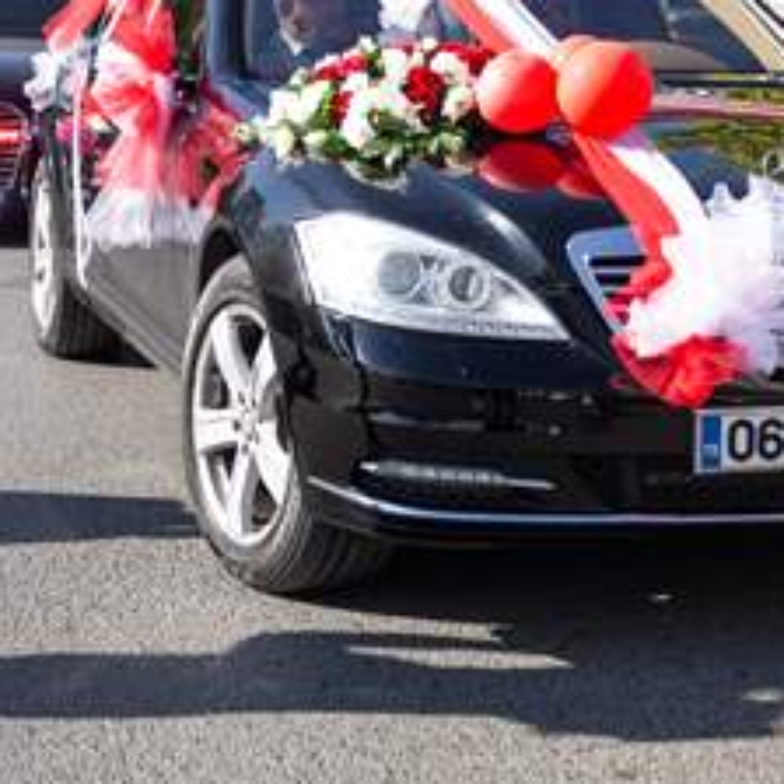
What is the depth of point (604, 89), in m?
4.93
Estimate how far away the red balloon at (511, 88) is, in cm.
494.5
